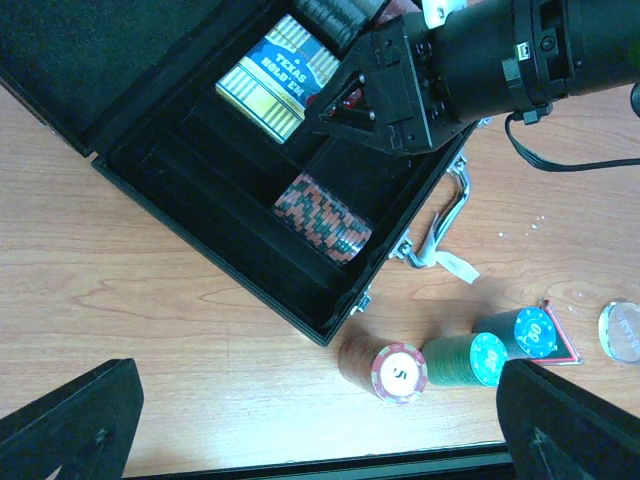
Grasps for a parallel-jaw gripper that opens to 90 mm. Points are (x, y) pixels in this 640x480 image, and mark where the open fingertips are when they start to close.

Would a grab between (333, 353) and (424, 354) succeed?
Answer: Yes

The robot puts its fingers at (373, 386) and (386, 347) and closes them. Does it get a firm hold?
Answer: No

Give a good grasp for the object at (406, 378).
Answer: [[366, 408], [393, 326]]

